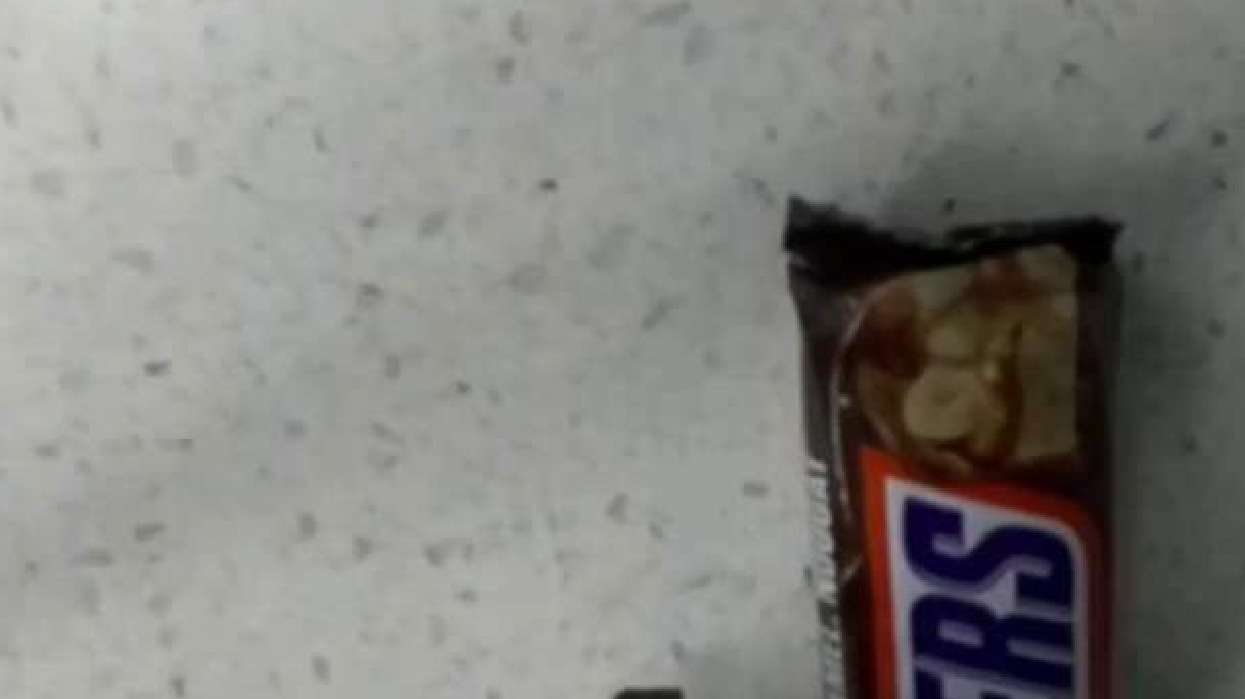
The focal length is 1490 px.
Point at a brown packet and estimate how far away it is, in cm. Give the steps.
Position in the image: (961, 323)
Endpoints: (821, 642), (1111, 646)
Apparent size = sqrt((1111 - 821)^2 + (646 - 642)^2) = 290 px
True size ≈ 3.1 cm
Distance from the camera = focal length * true size / apparent size = 1490 * 3.1 / 290 = 15.9 cm
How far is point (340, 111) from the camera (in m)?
0.156
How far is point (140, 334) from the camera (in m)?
0.162
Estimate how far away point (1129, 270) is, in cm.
16.5
